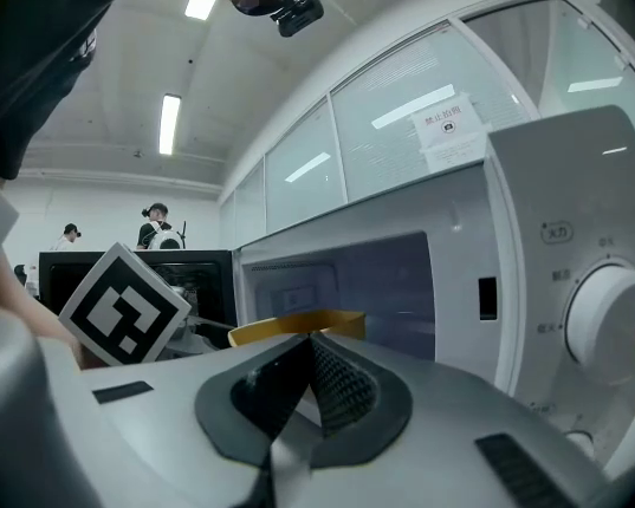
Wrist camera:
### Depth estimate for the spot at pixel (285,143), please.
1.61 metres

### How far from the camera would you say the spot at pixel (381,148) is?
0.90 metres

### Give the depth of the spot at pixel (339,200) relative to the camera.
1.13 metres

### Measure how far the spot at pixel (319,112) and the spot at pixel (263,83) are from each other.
1.52 metres

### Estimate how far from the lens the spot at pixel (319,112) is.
1.25 metres

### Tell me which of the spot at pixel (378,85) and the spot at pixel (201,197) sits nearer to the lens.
the spot at pixel (378,85)

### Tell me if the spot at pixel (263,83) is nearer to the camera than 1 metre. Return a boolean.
false

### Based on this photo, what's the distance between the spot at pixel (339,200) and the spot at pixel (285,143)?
1.02 metres

